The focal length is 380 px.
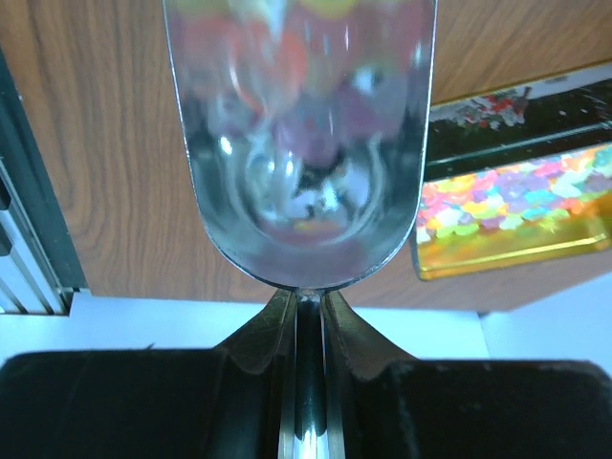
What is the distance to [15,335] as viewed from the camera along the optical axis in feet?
1.548

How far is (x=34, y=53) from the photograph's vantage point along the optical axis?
0.183 metres

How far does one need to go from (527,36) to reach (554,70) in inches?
1.37

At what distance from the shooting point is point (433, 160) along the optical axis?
213 millimetres

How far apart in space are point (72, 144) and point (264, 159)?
207mm

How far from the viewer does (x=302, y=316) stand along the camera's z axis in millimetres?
101

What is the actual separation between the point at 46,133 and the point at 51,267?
23.5cm

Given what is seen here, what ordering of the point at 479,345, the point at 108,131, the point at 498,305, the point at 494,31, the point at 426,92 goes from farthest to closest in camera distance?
the point at 479,345
the point at 498,305
the point at 108,131
the point at 494,31
the point at 426,92

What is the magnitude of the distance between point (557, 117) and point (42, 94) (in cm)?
28.3

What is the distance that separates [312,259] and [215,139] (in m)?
0.040

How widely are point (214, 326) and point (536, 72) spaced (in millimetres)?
502

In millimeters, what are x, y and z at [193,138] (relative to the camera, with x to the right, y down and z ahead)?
(-29, -24, 91)

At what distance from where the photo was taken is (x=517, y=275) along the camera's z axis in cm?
53.0

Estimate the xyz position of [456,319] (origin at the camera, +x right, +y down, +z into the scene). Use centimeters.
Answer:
(28.7, 17.0, 75.4)

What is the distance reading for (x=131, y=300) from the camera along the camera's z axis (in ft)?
1.766

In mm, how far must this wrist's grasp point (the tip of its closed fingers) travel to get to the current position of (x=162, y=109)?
146

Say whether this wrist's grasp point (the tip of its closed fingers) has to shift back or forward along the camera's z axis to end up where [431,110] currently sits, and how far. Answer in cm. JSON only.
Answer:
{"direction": "forward", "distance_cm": 8.1}

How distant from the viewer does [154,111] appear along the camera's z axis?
0.221 metres

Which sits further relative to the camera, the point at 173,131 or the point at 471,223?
the point at 471,223

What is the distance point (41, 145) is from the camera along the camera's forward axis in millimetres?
237

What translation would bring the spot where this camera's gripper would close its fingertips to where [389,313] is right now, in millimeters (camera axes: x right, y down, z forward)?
(141, 125, 543)

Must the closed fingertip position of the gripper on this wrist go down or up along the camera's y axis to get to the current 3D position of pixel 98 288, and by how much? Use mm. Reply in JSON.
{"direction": "down", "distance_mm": 46}

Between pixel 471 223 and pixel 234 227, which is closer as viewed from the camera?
pixel 234 227

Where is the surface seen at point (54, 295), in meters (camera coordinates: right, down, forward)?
(-0.321, 0.074, 0.461)

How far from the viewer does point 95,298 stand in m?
0.525

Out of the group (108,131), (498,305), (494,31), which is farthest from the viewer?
(498,305)
